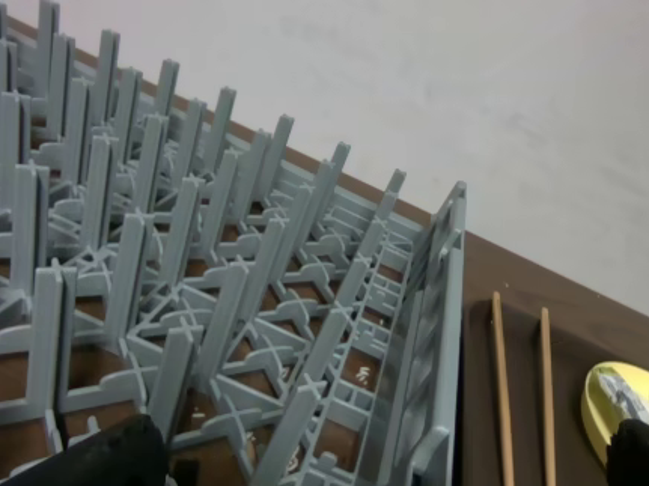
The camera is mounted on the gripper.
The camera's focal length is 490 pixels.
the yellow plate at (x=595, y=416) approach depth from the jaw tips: 22 cm
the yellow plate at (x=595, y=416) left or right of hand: right
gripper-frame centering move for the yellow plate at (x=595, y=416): 17 cm to the right and 20 cm down
